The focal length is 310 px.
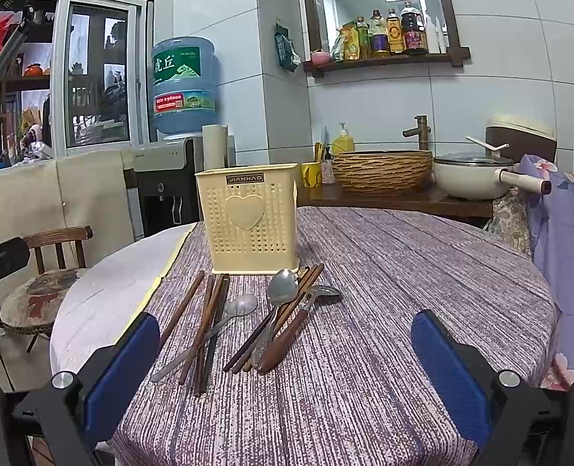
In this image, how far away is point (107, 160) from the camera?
104.5cm

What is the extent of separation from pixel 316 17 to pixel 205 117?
767mm

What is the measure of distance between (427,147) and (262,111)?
67.4 centimetres

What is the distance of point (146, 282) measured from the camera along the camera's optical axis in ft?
1.44

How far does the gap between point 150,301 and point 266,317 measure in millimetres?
164

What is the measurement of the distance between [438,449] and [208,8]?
1.53m

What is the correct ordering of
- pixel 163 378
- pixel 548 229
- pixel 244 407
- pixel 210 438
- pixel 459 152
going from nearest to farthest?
1. pixel 210 438
2. pixel 244 407
3. pixel 163 378
4. pixel 548 229
5. pixel 459 152

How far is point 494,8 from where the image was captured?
859 mm

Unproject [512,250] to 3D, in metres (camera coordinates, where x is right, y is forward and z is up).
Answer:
(0.385, 0.433, -0.033)

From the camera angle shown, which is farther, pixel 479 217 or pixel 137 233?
pixel 137 233

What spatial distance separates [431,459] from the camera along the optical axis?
5.76 inches

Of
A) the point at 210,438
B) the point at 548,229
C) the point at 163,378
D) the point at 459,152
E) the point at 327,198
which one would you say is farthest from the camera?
the point at 459,152

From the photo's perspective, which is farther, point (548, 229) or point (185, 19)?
point (185, 19)

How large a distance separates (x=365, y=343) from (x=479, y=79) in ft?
4.21

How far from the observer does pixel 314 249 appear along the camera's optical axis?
542 millimetres

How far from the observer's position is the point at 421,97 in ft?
3.83

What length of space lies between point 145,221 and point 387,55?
122.0 centimetres

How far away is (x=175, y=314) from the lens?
1.117 feet

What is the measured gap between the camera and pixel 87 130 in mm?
1009

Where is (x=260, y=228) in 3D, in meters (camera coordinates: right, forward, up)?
(-0.037, 0.434, 0.006)

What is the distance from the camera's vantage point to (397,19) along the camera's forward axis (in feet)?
3.40

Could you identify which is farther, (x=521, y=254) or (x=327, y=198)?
(x=327, y=198)

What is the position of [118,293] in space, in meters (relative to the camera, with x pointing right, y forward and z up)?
(-0.244, 0.400, -0.090)
